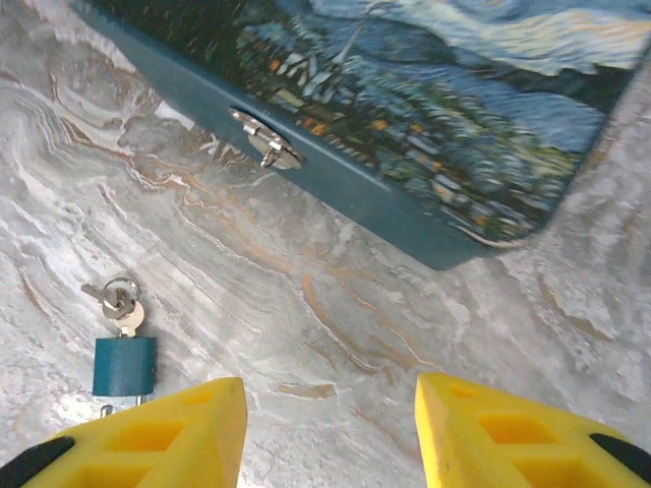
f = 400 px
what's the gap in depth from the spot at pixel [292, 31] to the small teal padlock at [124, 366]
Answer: Around 5.1 centimetres
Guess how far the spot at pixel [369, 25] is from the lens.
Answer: Around 11.6 centimetres
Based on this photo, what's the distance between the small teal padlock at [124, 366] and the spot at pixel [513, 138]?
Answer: Around 17.0 centimetres
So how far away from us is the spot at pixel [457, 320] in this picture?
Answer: Around 17.3 centimetres
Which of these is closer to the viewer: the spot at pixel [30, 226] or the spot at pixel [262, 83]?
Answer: The spot at pixel [262, 83]
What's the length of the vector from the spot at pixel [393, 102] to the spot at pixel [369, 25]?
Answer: Around 2.5 centimetres
